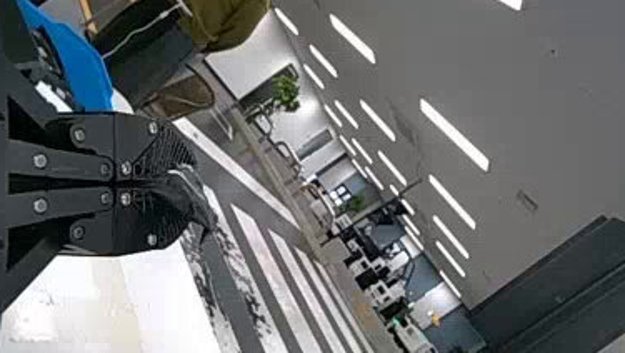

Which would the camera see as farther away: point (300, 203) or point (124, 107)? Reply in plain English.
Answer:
Point (300, 203) is further.
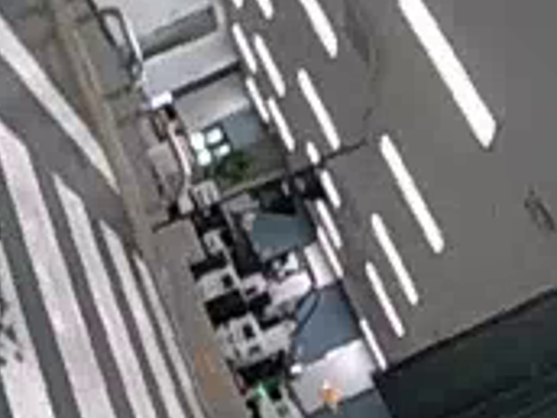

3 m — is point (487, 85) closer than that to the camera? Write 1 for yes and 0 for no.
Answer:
0
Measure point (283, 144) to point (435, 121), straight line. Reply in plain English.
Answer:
roughly 2.93 m
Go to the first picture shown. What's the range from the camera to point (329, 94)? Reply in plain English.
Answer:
7.04 m, roughly.
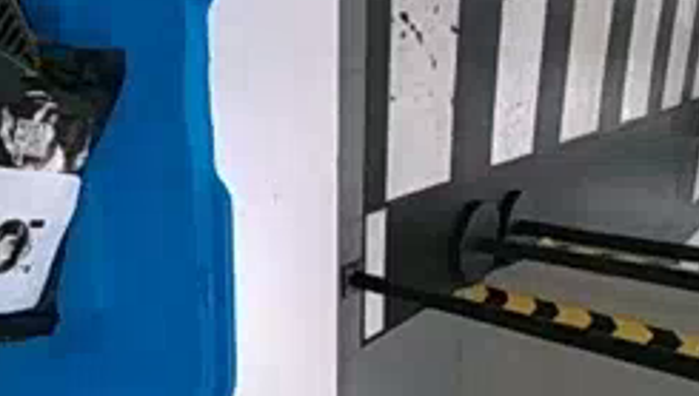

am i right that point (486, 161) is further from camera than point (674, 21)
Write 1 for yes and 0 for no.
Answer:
0
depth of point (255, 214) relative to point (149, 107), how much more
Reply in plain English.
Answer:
That's about 0.13 m.
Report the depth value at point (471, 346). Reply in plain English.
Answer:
Roughly 2.53 m.
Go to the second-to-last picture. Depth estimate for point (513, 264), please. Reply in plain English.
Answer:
Its depth is about 5.13 m.
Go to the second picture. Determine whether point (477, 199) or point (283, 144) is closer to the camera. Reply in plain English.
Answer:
Should be point (477, 199).
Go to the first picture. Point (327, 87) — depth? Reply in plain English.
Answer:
Estimated at 7.04 m.
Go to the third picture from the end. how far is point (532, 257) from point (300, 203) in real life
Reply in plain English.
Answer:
Approximately 4.12 m.
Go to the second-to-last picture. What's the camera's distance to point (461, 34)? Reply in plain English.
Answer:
Close to 4.40 m.
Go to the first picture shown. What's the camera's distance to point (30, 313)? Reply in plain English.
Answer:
I'd say 0.31 m.
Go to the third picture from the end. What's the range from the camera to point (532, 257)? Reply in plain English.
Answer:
4.83 m, roughly.
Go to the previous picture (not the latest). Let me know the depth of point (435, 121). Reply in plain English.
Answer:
That's 5.44 m.
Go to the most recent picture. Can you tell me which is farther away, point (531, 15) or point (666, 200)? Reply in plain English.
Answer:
I'd go with point (666, 200).
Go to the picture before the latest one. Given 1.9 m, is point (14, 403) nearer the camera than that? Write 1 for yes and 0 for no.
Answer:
0
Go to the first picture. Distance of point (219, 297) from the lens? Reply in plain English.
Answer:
Approximately 2.37 m.
